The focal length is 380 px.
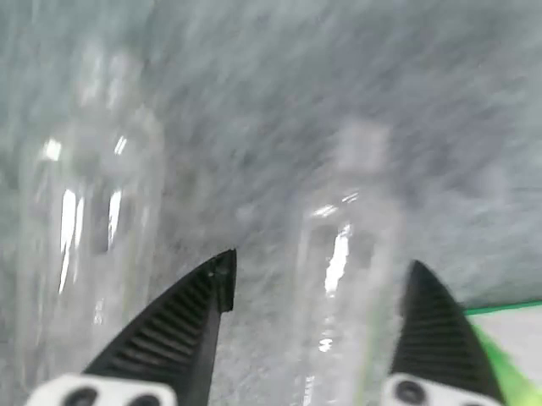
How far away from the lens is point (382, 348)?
0.193 meters

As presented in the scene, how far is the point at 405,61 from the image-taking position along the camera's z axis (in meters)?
0.150

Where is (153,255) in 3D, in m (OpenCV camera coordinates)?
(-0.047, 0.023, 0.159)

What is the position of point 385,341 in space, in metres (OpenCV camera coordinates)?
(0.059, 0.070, 0.192)

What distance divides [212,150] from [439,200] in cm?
10.2

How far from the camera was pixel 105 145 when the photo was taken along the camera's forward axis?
14.3 cm

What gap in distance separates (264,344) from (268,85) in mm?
117

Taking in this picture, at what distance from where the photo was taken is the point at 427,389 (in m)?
0.073

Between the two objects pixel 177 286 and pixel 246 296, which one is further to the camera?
pixel 246 296

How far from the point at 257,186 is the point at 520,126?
0.380 ft

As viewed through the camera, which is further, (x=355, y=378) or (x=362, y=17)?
(x=355, y=378)

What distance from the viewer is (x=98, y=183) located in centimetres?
14.7

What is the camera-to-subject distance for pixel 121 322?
0.545 ft

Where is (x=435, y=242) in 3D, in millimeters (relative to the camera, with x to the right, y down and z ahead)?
(78, 20, 178)

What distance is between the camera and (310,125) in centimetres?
15.2

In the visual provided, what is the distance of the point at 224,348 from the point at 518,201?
0.152m

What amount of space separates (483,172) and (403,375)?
0.123 meters

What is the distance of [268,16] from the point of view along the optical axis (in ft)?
0.450

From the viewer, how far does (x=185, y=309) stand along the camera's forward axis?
10.4 cm

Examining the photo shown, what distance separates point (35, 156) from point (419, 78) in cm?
14.8
